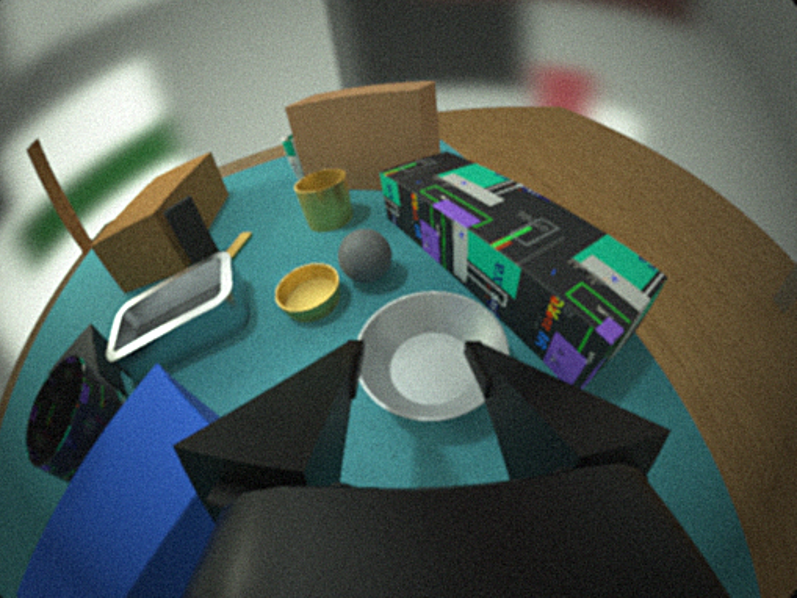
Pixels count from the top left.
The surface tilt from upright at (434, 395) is 89°.
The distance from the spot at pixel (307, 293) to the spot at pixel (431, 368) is 0.12 m.
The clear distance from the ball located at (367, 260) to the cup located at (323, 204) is 0.07 m.
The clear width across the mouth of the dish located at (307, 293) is 0.05 m.
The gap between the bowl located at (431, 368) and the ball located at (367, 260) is 0.04 m.
